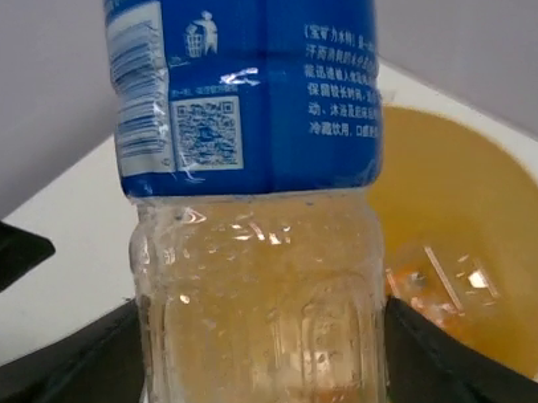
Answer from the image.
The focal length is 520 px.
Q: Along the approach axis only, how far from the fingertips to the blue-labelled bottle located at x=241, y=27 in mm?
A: 14 mm
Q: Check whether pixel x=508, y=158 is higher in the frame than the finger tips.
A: Yes
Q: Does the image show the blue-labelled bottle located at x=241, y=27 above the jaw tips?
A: Yes
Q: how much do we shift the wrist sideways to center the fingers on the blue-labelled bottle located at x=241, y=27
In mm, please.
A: Left: 3 mm
